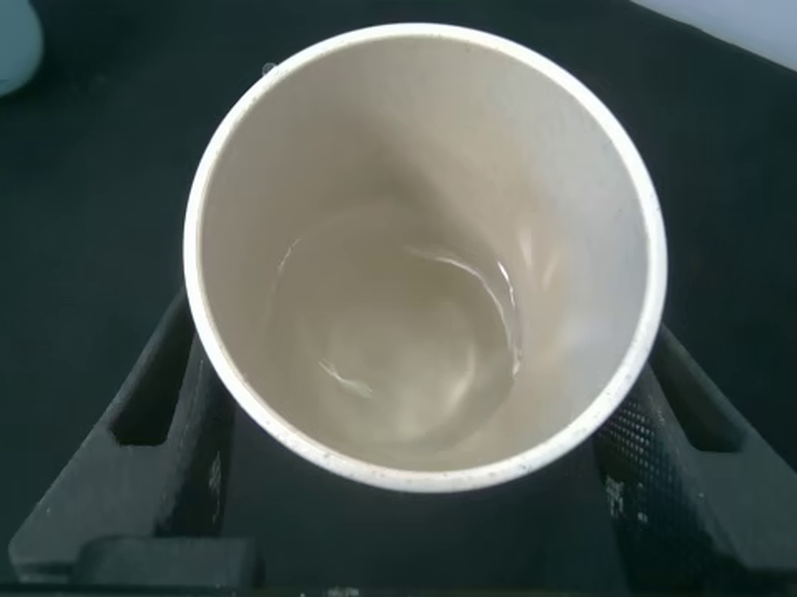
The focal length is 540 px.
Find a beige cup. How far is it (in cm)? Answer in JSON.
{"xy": [517, 229], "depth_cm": 11.9}
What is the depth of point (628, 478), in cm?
9.2
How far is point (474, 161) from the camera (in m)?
0.114
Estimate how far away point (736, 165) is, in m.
0.288
